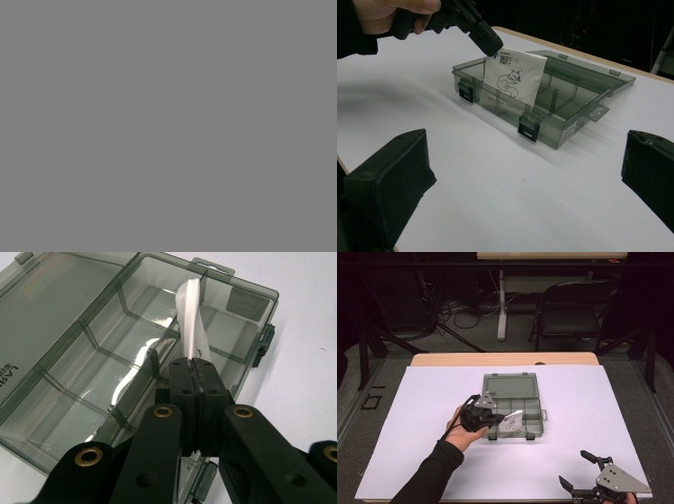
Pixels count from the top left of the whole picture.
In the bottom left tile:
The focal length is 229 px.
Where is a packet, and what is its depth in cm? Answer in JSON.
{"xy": [192, 315], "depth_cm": 13.1}
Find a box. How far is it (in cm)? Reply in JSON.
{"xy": [57, 410], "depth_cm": 18.3}
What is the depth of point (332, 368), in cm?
20.2
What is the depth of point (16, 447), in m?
0.138
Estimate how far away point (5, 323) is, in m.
0.219
